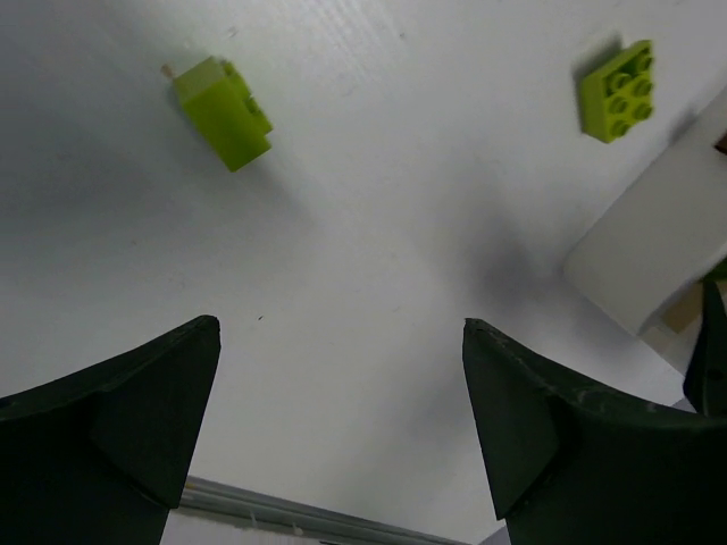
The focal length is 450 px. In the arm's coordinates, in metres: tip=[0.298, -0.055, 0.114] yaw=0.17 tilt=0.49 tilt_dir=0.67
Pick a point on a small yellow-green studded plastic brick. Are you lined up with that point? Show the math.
Small yellow-green studded plastic brick: pixel (617, 91)
Spot straight below the gripper: (259, 199)
Gap right in the picture ~ 0.195 m
Gap up in the picture ~ 0.037 m
Picture right, in the arm's axes = (cos(yaw), sin(yaw)) = (cos(0.17), sin(0.17)) = (0.986, 0.169)
Picture up, in the arm's axes = (-sin(yaw), cos(yaw)) = (-0.169, 0.986)
Move = gap right * picture right + gap up * picture up = 0.195 * (0.986, 0.169) + 0.037 * (-0.169, 0.986) = (0.186, 0.069) m
Target = tip + move = (0.298, -0.055) + (0.186, 0.069) = (0.484, 0.014) m
Length of the move = sqrt(0.186**2 + 0.069**2) = 0.198 m
Lined up (within 0.02 m)? 0.198 >= 0.02, so no
